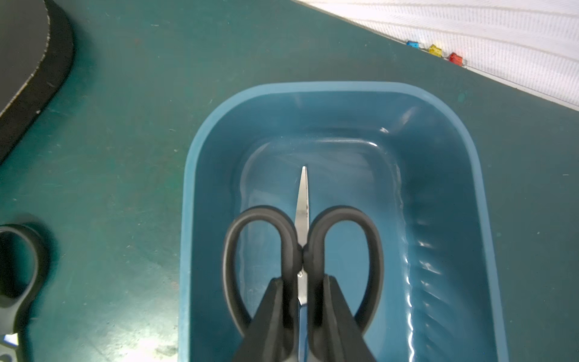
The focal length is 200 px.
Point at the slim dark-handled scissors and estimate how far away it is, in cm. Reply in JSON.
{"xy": [314, 312], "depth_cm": 8.6}
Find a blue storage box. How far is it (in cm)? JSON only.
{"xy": [383, 145], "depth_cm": 17.8}
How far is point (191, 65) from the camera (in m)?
0.189
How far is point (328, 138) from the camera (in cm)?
17.7
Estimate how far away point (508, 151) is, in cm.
19.9
